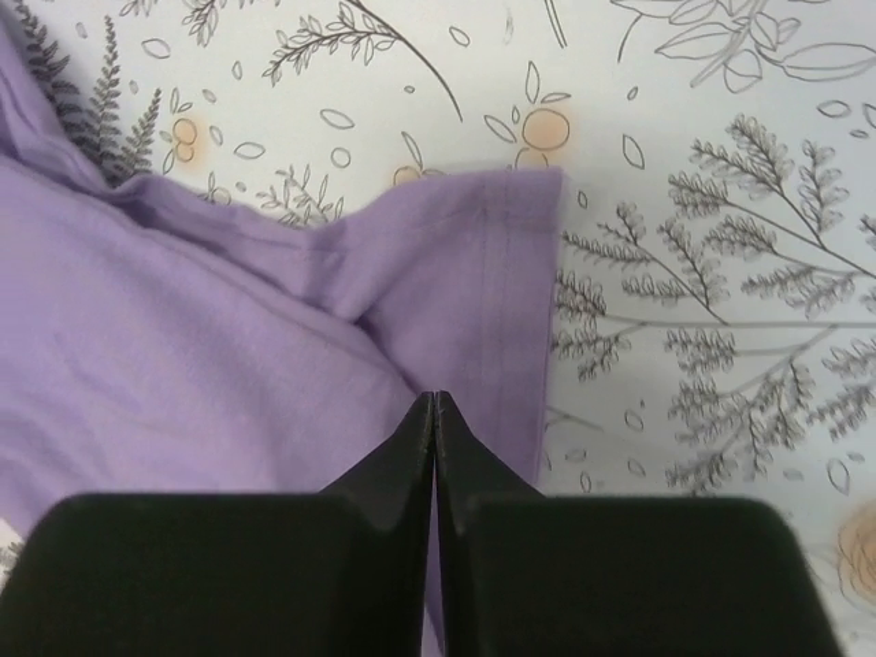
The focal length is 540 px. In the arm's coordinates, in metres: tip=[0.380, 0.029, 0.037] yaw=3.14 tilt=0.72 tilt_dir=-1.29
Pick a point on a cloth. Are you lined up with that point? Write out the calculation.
Cloth: pixel (196, 345)
Going straight down, the gripper lands at: (447, 386)
Offset right in the image ≈ -0.073 m
Offset up in the image ≈ 0.013 m
Image right, in the arm's axes = (cos(yaw), sin(yaw)) = (cos(3.14), sin(3.14)) = (-1.000, 0.002)
Image up, in the arm's axes = (-sin(yaw), cos(yaw)) = (-0.002, -1.000)
Move = offset right * image right + offset up * image up = -0.073 * (-1.000, 0.002) + 0.013 * (-0.002, -1.000) = (0.073, -0.013) m
Target = tip + move = (0.380, 0.029) + (0.073, -0.013) = (0.453, 0.016) m
Distance to move = sqrt(0.073^2 + (-0.013)^2) = 0.074 m
Lined up (within 0.02 m)? 0.074 >= 0.02, so no
